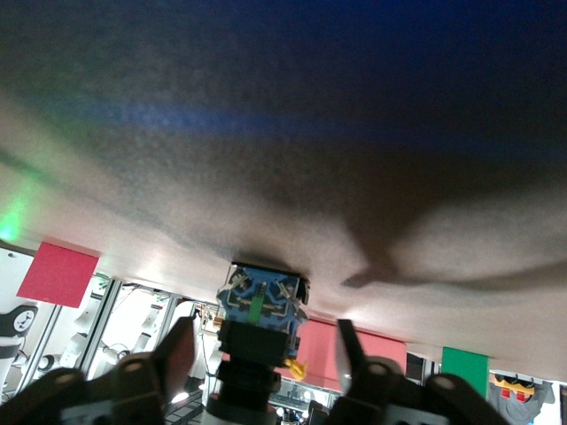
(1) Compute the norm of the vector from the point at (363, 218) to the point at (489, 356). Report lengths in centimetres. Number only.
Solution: 44.0
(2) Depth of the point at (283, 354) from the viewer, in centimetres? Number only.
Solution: 13.8
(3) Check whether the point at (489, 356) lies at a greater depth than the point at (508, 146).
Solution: Yes.
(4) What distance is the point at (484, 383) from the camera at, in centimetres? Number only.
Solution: 38.8
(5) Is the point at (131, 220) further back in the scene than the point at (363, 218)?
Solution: Yes.
